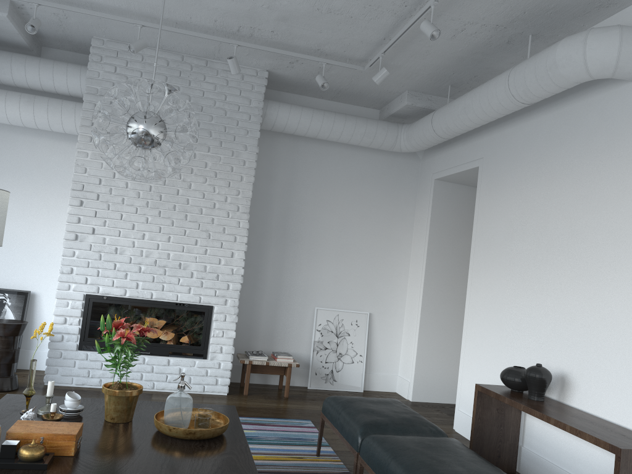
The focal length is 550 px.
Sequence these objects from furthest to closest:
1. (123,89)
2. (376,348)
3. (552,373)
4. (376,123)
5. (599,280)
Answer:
(376,348) → (376,123) → (123,89) → (552,373) → (599,280)

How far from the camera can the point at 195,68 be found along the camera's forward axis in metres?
5.29

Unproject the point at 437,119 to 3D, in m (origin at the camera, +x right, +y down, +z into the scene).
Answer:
(1.14, -1.10, 5.13)

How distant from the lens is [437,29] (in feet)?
11.7

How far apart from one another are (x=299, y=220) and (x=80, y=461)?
406 centimetres

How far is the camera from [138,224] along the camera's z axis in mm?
5127

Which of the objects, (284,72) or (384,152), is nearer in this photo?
(284,72)

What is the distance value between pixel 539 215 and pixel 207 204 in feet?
9.76

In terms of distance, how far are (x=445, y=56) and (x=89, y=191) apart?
134 inches

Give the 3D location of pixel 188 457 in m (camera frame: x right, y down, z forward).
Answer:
(-0.58, 1.00, 2.48)

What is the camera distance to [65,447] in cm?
232

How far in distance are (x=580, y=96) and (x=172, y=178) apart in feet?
11.6

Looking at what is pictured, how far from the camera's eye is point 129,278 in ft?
16.7

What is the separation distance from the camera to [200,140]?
17.3 feet

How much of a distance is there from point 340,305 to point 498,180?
2.31 metres

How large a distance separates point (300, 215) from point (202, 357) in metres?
1.88

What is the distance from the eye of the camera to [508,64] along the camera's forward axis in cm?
466

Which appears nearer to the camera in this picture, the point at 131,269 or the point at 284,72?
the point at 131,269

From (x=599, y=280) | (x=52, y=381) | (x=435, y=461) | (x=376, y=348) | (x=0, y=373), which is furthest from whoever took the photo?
(x=376, y=348)

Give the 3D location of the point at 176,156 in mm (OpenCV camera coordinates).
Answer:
(-727, -421, 2859)

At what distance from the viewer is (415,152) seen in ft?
21.2

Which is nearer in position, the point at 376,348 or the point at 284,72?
the point at 284,72

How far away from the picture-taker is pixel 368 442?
2.95 m
